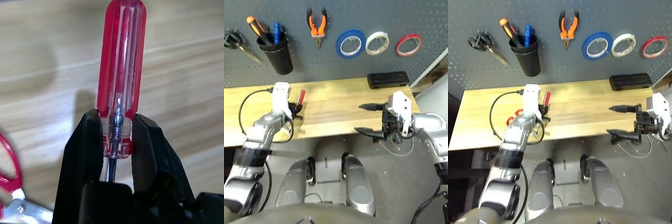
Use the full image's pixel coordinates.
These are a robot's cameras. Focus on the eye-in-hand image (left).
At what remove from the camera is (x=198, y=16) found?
288 mm

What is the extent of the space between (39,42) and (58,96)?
0.069m

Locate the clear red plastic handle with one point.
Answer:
(120, 74)

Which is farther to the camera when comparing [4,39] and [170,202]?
[4,39]

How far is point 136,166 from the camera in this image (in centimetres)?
10.4

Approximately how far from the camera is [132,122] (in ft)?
0.386

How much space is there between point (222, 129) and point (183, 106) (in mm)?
55

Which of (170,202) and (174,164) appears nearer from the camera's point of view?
(170,202)

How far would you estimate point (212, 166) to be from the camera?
0.824ft

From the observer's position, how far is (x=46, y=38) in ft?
0.805

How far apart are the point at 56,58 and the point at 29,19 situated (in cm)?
5.9

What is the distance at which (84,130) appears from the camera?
95mm

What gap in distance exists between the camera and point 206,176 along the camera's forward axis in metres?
0.247

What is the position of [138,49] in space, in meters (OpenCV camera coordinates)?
(0.013, -0.032, 0.110)

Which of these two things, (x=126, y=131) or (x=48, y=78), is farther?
(x=48, y=78)

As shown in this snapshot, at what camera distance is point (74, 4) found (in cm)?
26.0

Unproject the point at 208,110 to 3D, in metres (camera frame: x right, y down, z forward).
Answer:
(0.115, -0.002, 0.265)

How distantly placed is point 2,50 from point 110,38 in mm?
176
